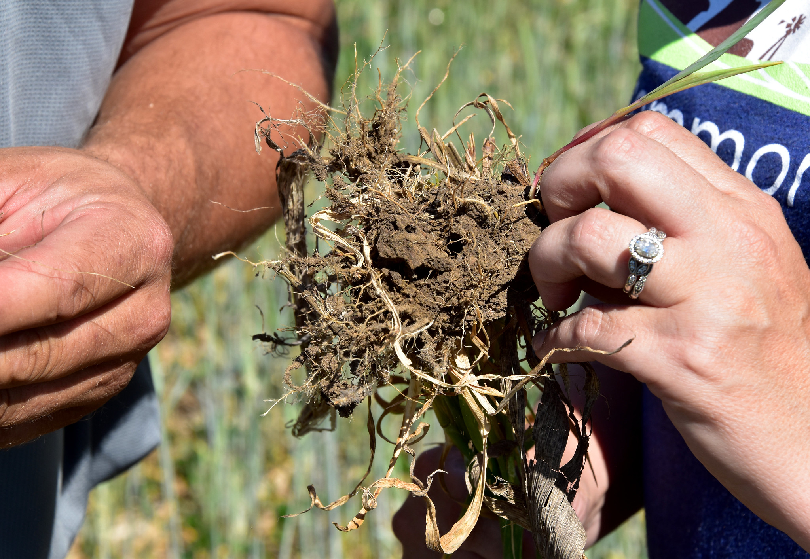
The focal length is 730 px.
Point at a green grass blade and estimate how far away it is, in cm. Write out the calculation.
Position in the image: (649, 99)
Endpoints: (535, 174), (780, 60)
Apparent size = √((780 − 535)² + (174 − 60)²) = 270 px
Actual size ≈ 7.8 cm
Depth = focal length × actual size / apparent size = 730 × 7.8 / 270 = 21.1 cm
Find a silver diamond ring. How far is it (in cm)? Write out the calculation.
Position in the image: (643, 259)
Endpoints: (630, 297), (654, 228)
Apparent size = √((654 − 630)² + (297 − 228)²) = 73 px
Actual size ≈ 1.8 cm
Depth = focal length × actual size / apparent size = 730 × 1.8 / 73 = 18.0 cm
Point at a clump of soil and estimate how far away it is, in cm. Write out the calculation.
Position in the image: (406, 256)
Endpoints: (306, 429), (491, 98)
Apparent size = √((491 − 306)² + (429 − 98)²) = 379 px
Actual size ≈ 11.8 cm
Depth = focal length × actual size / apparent size = 730 × 11.8 / 379 = 22.7 cm
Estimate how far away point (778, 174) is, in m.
0.23
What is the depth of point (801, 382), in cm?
19.0
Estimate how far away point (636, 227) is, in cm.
18.8
